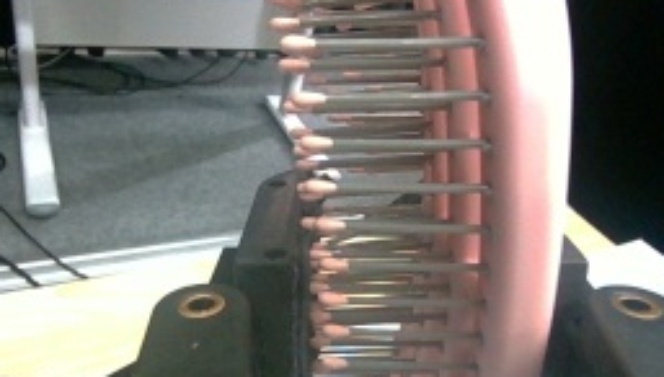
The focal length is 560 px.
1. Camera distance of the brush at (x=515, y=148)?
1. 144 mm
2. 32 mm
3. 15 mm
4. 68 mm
4. 68 mm
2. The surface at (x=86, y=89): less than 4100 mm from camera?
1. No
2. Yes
2. Yes
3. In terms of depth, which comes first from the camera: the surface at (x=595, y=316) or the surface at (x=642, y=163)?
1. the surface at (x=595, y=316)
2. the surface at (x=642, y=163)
1. the surface at (x=595, y=316)
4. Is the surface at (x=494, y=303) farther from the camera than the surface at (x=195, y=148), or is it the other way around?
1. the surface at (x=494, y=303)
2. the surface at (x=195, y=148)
2. the surface at (x=195, y=148)
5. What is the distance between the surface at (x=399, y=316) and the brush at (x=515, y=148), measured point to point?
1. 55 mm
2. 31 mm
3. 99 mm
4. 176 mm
2. 31 mm
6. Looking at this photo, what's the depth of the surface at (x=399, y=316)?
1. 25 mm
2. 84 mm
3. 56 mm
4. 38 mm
2. 84 mm
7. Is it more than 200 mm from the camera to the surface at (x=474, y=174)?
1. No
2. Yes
1. No
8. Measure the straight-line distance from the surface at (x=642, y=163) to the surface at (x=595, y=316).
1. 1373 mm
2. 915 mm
1. 1373 mm
